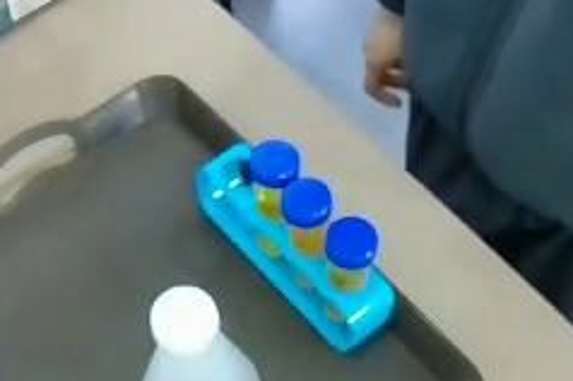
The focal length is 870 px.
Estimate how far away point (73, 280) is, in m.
0.658
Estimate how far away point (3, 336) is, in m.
0.638
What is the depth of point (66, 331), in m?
0.640
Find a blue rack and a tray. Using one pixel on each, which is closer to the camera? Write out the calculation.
Blue rack: pixel (345, 317), depth ≈ 59.6 cm
Tray: pixel (34, 280), depth ≈ 65.8 cm
Compare the depths: 59.6 < 65.8
Closer: blue rack
